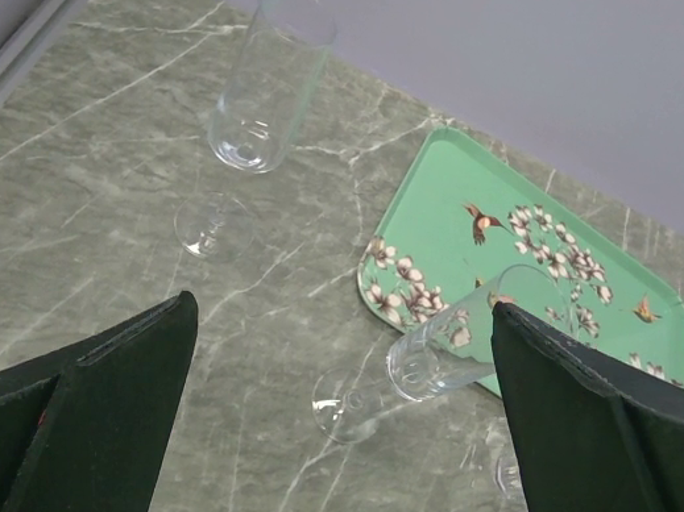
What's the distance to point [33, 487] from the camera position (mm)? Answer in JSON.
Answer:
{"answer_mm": 81}
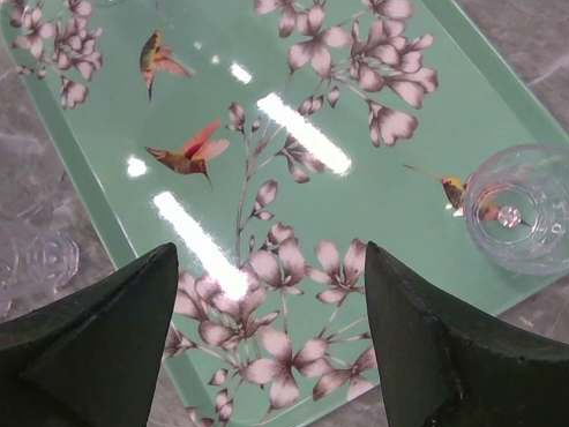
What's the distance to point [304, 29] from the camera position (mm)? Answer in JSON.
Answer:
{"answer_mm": 332}
